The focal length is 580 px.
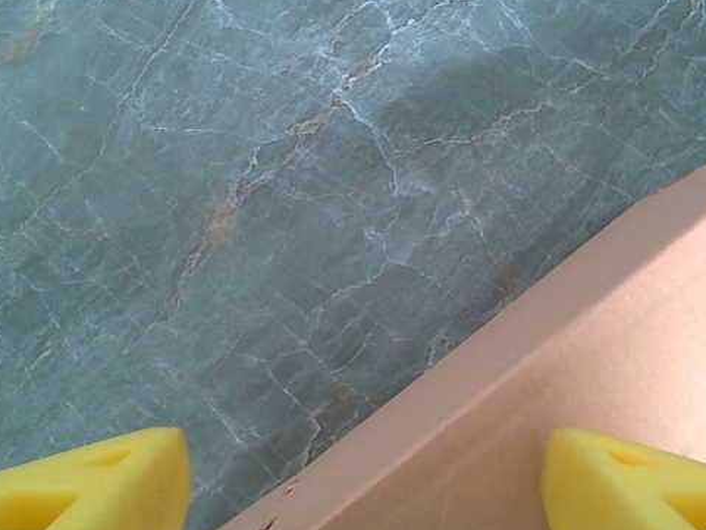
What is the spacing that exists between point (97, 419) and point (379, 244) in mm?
109

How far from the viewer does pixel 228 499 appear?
0.187 meters

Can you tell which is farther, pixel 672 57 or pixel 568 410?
pixel 672 57

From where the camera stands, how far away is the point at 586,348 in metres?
0.096

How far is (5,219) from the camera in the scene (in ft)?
0.649

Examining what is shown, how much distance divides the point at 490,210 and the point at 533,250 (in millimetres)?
20

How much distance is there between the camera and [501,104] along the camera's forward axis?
20.6 cm

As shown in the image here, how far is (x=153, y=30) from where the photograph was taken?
0.208 m

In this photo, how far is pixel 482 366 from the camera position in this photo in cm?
10.9

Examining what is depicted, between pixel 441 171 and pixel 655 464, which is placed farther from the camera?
pixel 441 171

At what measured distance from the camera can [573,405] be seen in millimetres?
95

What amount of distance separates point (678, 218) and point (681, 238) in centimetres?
1.0

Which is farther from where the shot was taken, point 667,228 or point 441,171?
point 441,171

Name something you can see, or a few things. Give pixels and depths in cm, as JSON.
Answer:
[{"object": "raised panel", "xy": [661, 373], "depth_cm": 9.6}]

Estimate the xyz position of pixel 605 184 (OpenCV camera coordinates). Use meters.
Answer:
(0.090, -0.029, 0.203)

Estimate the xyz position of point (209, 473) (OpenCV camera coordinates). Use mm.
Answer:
(-46, 67, 188)

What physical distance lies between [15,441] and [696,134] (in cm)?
25.7

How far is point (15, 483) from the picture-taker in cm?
7.3
